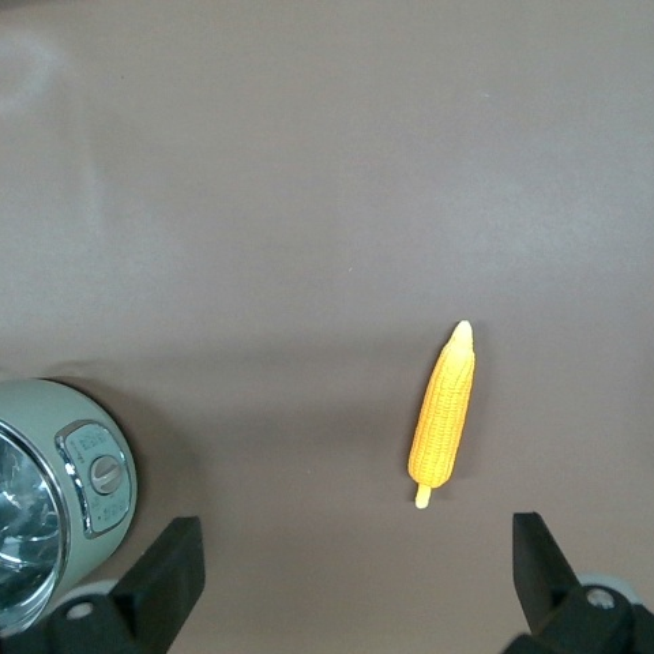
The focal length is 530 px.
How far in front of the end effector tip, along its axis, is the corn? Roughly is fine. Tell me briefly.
Around 39 centimeters forward.
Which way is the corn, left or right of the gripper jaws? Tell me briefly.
Right, judging by the image.
